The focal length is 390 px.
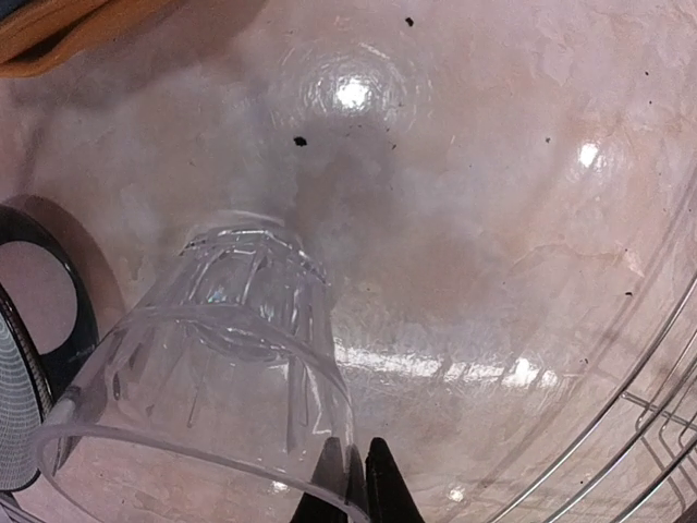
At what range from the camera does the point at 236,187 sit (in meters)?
0.140

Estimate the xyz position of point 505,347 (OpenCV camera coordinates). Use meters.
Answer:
(0.071, 0.039, 0.163)

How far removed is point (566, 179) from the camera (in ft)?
0.453

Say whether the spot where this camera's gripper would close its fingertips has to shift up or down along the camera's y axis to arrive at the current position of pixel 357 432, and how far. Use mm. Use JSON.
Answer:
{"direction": "down", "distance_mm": 33}

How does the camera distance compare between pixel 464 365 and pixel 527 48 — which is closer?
pixel 527 48

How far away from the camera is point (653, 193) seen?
0.139 m

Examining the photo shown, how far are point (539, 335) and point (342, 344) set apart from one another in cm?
9.1

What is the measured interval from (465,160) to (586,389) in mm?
141

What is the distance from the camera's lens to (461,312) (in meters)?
0.157

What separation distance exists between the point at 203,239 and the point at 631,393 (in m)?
0.244

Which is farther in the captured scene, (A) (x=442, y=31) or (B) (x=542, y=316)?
(B) (x=542, y=316)

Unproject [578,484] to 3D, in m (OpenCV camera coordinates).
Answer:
(0.159, 0.154, 0.204)

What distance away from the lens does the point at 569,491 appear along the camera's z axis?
0.675ft

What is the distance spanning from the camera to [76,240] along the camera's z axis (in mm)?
146

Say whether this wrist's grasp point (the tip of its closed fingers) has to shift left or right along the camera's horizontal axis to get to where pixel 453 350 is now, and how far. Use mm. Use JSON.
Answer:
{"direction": "right", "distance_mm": 45}

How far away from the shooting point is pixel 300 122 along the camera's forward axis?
0.132 metres

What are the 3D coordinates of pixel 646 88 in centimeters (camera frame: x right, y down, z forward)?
(13.2, -7.7, 12.3)

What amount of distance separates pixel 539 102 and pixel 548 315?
9.2cm

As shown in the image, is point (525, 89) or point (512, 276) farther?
point (512, 276)

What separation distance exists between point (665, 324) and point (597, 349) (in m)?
0.051

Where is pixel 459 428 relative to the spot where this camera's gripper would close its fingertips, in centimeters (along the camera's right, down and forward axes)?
(5.5, 3.4, 8.5)

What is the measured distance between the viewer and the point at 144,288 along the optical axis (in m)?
0.154

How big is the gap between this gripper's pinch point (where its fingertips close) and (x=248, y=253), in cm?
8.6

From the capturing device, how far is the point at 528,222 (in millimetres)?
144

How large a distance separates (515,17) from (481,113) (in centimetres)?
4.3
